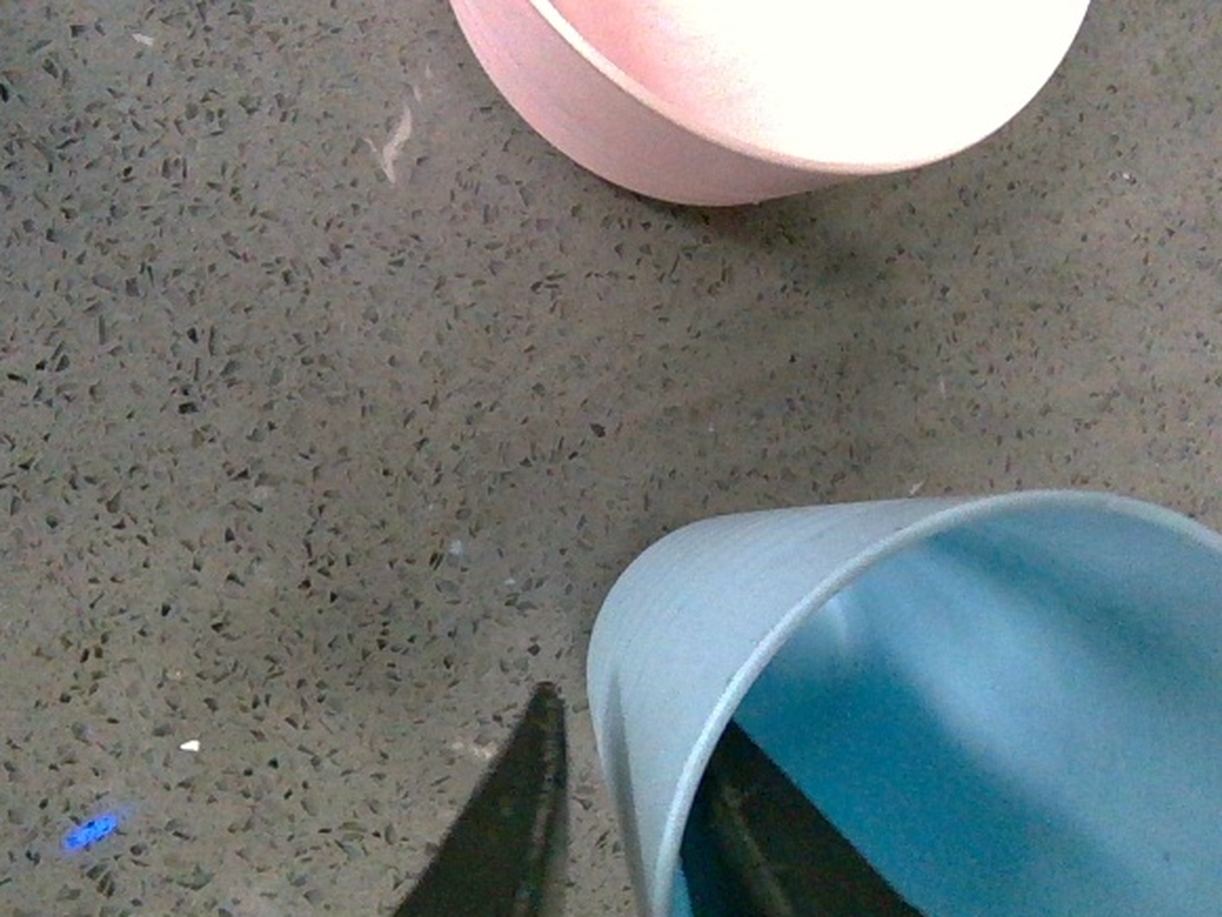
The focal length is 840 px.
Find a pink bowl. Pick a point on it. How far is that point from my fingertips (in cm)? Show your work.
Where the fingertips would meet: at (615, 702), depth ≈ 10.0 cm
Pink bowl: at (783, 87), depth ≈ 16.6 cm
Forward = object depth - fingertip depth = 16.6 - 10.0 = 6.6 cm
Right of the fingertips ≈ 3.9 cm
Down from the fingertips ≈ -10.8 cm
Total distance = √(forward² + right² + down²) = √(6.6² + 3.9² + (-10.8)²) = 13.2 cm
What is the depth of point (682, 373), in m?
0.17
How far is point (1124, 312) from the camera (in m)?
0.20
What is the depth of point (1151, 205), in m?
0.21
